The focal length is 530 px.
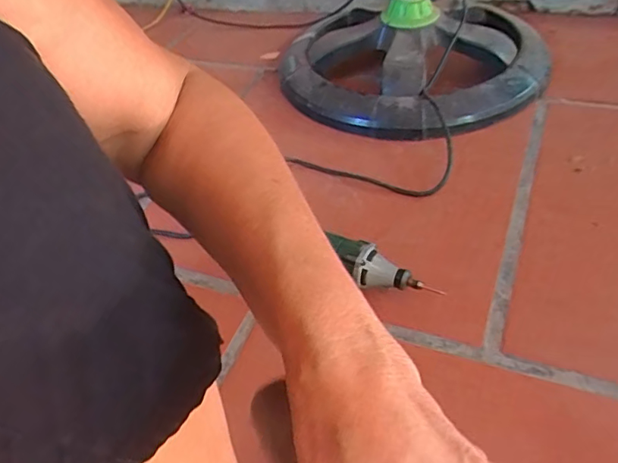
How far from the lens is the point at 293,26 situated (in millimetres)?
1157

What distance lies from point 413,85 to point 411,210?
0.226 meters

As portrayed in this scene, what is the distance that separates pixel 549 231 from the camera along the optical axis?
0.670 metres

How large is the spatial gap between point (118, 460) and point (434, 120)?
0.702 meters

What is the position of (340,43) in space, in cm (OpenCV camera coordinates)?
(5.7, -33.6, 94.8)

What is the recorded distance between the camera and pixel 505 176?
743 millimetres

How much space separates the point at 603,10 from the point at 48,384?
1.157m

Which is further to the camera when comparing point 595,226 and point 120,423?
point 595,226

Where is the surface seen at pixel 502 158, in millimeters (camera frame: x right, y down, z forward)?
(281, -106, 764)

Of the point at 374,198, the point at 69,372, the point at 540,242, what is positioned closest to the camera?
the point at 69,372

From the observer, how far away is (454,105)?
0.819 m

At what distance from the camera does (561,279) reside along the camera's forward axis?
0.596m

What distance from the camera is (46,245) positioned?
148 mm

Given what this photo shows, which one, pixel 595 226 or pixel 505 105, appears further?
pixel 505 105

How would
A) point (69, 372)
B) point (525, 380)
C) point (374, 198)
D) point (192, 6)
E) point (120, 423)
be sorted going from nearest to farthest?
point (69, 372) → point (120, 423) → point (525, 380) → point (374, 198) → point (192, 6)

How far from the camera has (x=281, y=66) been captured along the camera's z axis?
1024mm

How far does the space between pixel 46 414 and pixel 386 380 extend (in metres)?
0.112

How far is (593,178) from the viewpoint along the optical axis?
0.716 meters

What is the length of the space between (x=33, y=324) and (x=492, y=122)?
774mm

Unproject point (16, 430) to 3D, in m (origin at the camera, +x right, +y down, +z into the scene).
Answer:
(-0.095, 0.065, 0.173)

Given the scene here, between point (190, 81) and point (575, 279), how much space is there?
19.37 inches

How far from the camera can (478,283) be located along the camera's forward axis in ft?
1.997

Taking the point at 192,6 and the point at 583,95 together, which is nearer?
the point at 583,95
